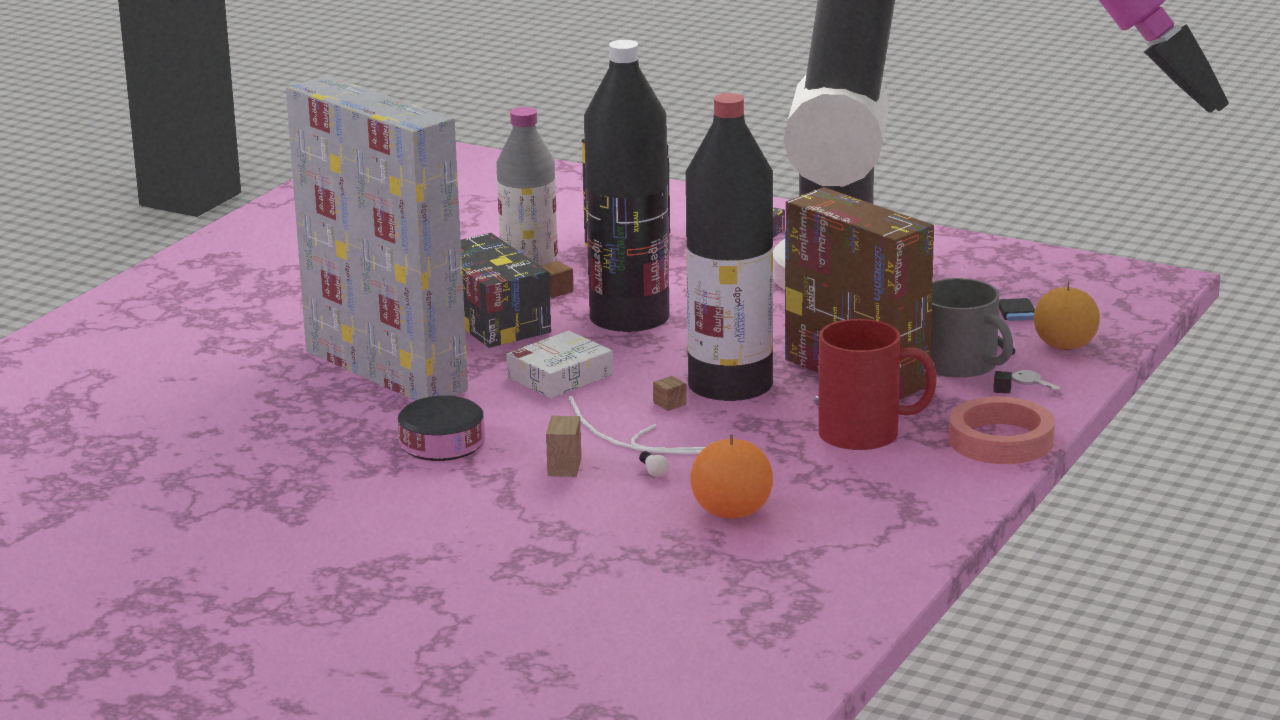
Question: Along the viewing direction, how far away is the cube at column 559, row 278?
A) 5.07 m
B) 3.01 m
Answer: B) 3.01 m

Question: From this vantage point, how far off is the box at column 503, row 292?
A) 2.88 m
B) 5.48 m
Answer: A) 2.88 m

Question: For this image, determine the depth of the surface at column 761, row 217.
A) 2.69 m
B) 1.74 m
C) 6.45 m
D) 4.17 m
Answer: A) 2.69 m

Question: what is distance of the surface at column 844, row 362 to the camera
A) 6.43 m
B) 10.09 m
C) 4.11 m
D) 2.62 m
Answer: D) 2.62 m

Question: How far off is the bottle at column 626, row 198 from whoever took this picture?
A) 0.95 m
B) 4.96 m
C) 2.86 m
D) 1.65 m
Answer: C) 2.86 m

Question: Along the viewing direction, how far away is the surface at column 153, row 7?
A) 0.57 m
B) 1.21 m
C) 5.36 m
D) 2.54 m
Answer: C) 5.36 m

